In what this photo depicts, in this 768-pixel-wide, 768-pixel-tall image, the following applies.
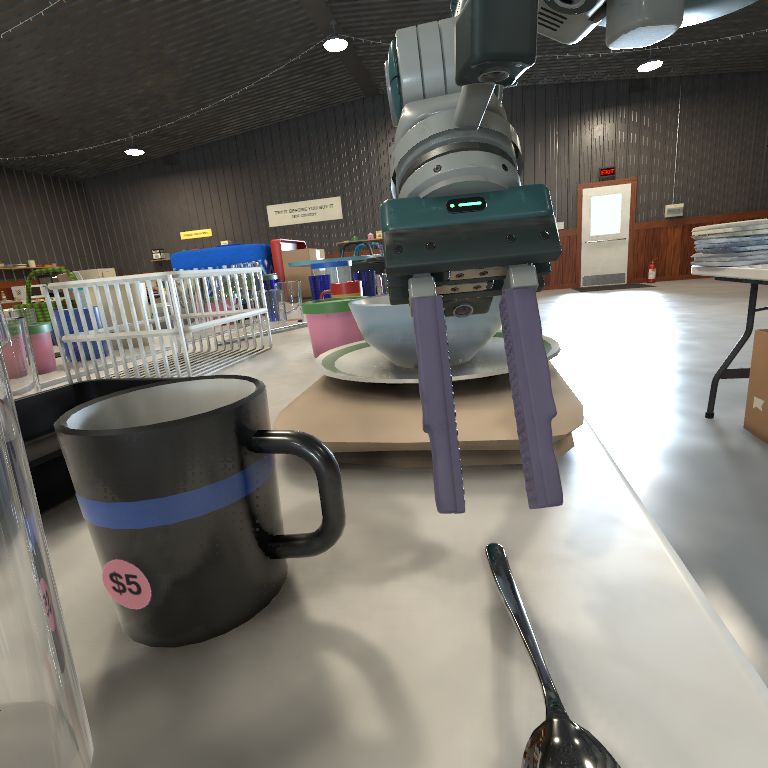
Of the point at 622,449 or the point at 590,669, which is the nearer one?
the point at 590,669

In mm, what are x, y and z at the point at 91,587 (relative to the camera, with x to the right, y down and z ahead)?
(-141, 98, 216)

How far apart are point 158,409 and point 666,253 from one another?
11.657 meters

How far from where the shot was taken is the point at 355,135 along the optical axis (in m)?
10.270

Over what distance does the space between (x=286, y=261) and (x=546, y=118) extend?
32.006 ft

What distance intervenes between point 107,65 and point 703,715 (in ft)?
31.190

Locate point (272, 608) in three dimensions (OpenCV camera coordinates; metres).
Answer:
(-0.047, 0.096, 0.192)

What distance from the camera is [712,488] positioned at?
161.8cm

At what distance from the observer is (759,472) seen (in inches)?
66.75

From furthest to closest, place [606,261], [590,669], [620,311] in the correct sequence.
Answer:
1. [606,261]
2. [620,311]
3. [590,669]

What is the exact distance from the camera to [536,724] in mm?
135

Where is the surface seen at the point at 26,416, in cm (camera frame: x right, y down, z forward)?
(-34.8, 3.2, 43.8)

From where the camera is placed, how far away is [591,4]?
1.071ft

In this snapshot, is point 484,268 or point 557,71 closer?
point 484,268

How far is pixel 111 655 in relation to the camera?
175 millimetres

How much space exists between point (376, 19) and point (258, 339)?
26.122ft

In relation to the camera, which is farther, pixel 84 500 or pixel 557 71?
pixel 557 71

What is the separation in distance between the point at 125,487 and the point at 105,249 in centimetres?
1472.4

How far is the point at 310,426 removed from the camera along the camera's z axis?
0.329 meters

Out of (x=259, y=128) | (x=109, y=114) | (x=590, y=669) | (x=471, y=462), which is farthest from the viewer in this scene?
(x=259, y=128)

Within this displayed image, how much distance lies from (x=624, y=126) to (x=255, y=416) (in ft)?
38.133

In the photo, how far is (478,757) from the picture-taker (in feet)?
0.418

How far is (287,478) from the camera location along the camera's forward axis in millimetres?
313
